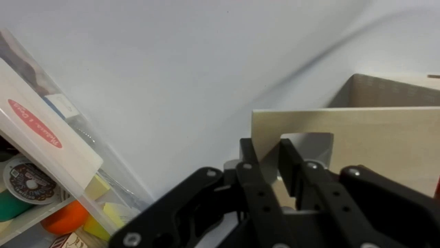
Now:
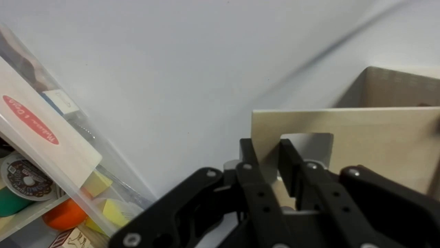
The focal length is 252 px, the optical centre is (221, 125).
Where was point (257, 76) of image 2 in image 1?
[255, 82]
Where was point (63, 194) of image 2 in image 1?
[67, 197]
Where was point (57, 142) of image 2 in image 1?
[60, 146]
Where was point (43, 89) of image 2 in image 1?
[45, 93]
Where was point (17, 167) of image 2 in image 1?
[20, 171]
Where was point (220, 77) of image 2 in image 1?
[219, 83]
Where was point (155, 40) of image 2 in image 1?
[156, 47]
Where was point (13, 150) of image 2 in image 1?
[17, 153]
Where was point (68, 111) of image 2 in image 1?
[70, 115]
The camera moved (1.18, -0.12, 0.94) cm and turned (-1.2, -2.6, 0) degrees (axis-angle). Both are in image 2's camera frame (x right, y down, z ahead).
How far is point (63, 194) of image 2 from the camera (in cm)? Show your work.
Match in image 1: (67, 197)
Lens distortion: small
Without the rotation = (67, 197) rotated by (1.2, 2.6, 0) degrees = (83, 190)
Parallax in x = 83 - 63 = 20 px
Pixels from centre = 83 - 221 = -138 px
Depth = (focal length * move right - pixels from centre * move ahead) / parallax = (252 * 1.18 - (-138) * 0.94) / 20 = (297.36 - (-129.72)) / 20 = 427.08 / 20 = 21.4 cm
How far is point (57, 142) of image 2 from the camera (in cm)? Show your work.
Match in image 1: (60, 146)
Lens distortion: small
Without the rotation = (60, 146) rotated by (1.2, 2.6, 0) degrees = (76, 140)
Parallax in x = 76 - 57 = 19 px
Pixels from centre = 76 - 221 = -145 px
Depth = (focal length * move right - pixels from centre * move ahead) / parallax = (252 * 1.18 - (-145) * 0.94) / 19 = (297.36 - (-136.3)) / 19 = 433.66 / 19 = 22.8 cm
